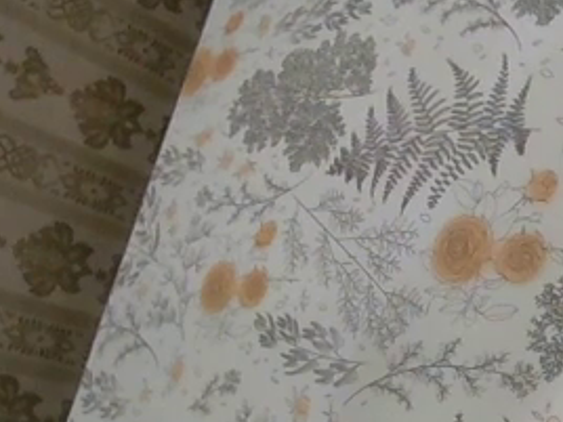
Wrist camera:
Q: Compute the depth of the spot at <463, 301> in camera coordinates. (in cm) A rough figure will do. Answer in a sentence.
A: The spot at <463, 301> lies at roughly 43cm from the camera.
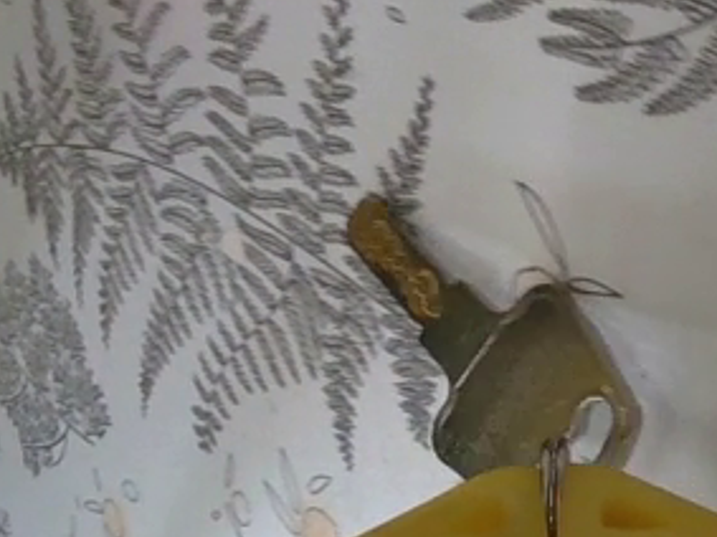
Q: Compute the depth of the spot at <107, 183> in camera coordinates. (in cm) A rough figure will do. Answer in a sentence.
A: The spot at <107, 183> lies at roughly 20cm from the camera.
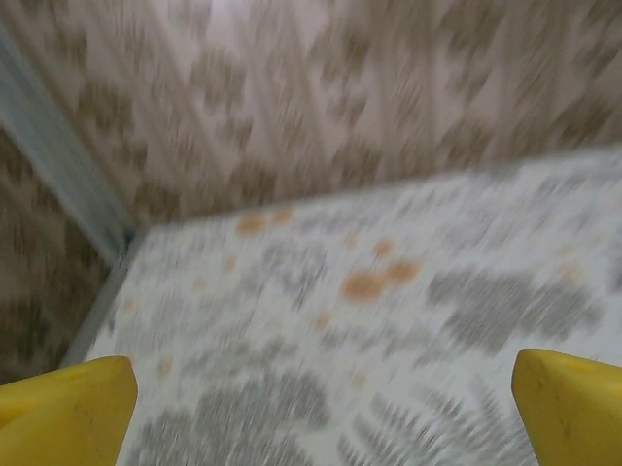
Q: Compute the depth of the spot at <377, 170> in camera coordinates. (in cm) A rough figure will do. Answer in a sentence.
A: The spot at <377, 170> lies at roughly 51cm from the camera.
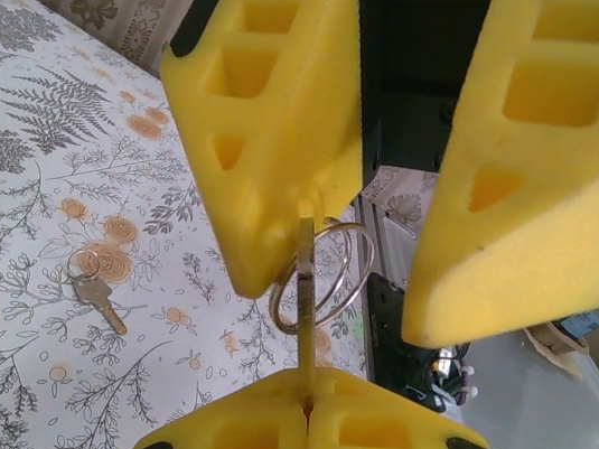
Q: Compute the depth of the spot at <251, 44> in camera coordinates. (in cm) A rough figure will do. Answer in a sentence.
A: The spot at <251, 44> lies at roughly 7cm from the camera.
